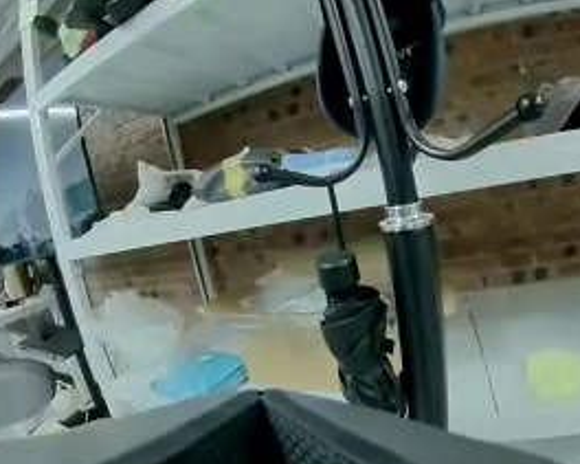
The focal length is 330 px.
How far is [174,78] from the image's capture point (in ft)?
2.92

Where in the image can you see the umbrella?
(354,328)

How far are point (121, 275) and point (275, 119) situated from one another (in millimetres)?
1171

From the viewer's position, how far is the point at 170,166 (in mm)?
1314

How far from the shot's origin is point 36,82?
29.11 inches

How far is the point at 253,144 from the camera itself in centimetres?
122.9

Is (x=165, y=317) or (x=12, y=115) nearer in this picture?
(x=165, y=317)

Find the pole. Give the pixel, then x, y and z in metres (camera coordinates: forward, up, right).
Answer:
[400, 207], at (0.310, 0.023, 0.106)

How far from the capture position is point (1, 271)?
5.395ft

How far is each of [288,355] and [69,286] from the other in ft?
2.10

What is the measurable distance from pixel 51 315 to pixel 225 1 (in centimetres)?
186.9

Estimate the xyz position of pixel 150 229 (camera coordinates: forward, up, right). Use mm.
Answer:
(642, 5, -284)

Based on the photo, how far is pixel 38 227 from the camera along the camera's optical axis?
3.791ft

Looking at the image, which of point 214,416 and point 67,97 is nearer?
point 214,416

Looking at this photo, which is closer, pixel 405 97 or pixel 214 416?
pixel 214 416

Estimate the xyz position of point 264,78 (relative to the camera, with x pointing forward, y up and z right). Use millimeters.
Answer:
(1082, 531, -84)

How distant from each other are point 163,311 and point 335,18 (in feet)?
2.97

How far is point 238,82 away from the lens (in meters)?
1.09

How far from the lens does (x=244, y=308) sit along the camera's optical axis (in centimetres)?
76.7
